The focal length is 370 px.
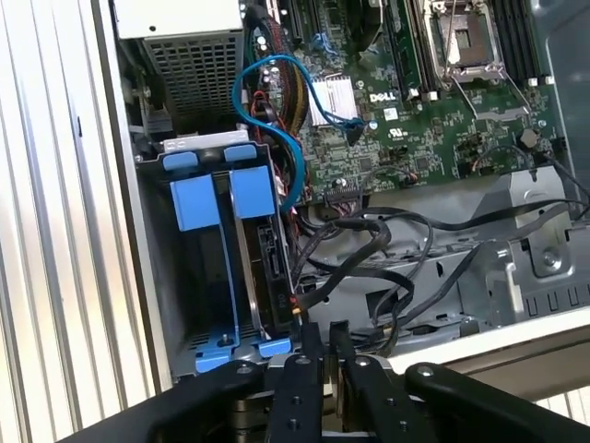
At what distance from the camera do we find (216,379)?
0.10m

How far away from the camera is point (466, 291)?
0.26 metres

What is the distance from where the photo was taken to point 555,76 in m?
0.38

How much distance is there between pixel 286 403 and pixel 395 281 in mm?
186

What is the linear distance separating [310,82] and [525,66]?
0.927 ft

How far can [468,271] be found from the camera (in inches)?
10.00

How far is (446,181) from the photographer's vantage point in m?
0.36

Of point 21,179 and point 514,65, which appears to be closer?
point 21,179

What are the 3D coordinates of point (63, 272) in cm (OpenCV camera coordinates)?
(-20.3, 4.1, 31.7)

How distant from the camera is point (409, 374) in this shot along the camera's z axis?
0.338 feet

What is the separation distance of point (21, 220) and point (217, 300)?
184 millimetres

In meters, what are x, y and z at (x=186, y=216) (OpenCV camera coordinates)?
(-0.055, -0.005, 0.187)

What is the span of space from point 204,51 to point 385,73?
21.8cm

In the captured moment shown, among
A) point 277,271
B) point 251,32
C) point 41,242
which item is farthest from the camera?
point 41,242

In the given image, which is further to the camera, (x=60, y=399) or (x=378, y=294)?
(x=60, y=399)

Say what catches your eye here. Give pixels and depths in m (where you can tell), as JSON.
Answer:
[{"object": "looping blue cable", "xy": [301, 170]}, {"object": "disk", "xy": [265, 268], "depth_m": 0.196}]

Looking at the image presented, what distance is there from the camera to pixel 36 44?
329mm

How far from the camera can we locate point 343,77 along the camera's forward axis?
13.75 inches
